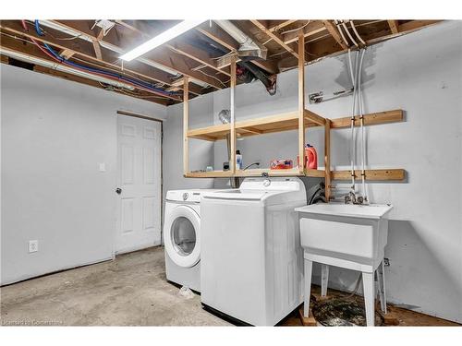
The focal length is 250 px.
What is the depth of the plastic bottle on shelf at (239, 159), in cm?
275.7
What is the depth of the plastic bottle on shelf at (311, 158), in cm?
240.2
